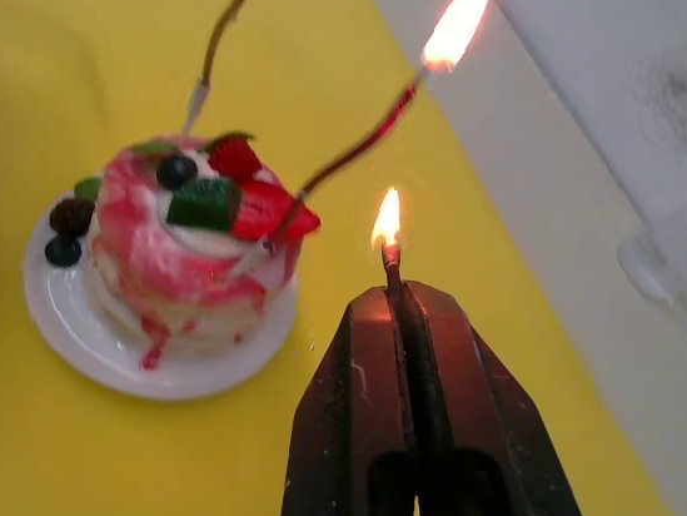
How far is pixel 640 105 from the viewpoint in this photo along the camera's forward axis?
556 mm

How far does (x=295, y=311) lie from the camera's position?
24.9 cm

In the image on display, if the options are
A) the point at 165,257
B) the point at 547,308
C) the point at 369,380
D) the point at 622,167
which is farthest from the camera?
the point at 622,167

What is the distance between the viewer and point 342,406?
65mm

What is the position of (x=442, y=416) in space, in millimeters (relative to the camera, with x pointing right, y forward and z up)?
(13, 62, -20)

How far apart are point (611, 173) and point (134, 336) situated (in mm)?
530

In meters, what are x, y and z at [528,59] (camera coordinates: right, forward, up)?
(0.229, 0.591, 0.245)

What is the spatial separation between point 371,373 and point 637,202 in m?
0.613

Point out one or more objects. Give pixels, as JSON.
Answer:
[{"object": "match", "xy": [391, 256]}]

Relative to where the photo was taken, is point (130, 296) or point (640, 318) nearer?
point (130, 296)

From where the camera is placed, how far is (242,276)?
0.602ft

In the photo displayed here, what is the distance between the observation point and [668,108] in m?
0.531

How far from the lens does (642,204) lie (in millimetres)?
562

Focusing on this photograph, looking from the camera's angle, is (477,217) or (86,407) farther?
(477,217)

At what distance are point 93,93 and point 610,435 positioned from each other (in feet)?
1.290

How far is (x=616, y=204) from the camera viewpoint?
0.513m

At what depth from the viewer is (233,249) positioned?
18.0cm
